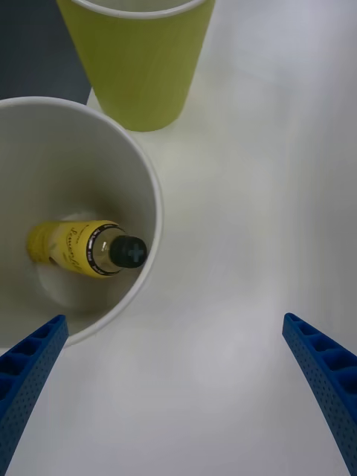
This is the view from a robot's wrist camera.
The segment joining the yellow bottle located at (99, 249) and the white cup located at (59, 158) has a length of 11.3 cm.
